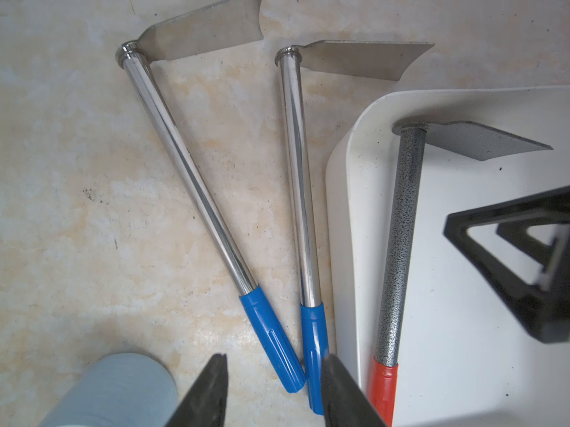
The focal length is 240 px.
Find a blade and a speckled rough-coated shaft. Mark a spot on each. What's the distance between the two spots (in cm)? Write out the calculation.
Blade: at (222, 25), depth ≈ 21.9 cm
Speckled rough-coated shaft: at (412, 138), depth ≈ 22.2 cm
Offset across the image ≈ 20.1 cm
Depth offset = 22.2 - 21.9 = 0.3 cm
Straight-line distance = √(offset across the image² + depth offset²) = √(20.1² + 0.3²) = 20.1 cm
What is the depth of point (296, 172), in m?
0.235
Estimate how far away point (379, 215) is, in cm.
26.9
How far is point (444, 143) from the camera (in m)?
0.245
